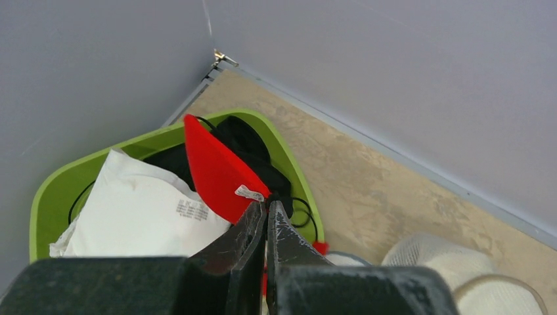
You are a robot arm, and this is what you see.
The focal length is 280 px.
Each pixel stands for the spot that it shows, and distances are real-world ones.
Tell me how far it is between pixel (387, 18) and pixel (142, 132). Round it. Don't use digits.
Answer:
forty-five centimetres
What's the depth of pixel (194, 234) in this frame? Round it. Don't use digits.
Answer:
thirty-three centimetres
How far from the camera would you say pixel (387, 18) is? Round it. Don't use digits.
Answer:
thirty-four centimetres
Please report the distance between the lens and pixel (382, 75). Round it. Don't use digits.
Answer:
forty-two centimetres
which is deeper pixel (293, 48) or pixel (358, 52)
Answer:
pixel (293, 48)
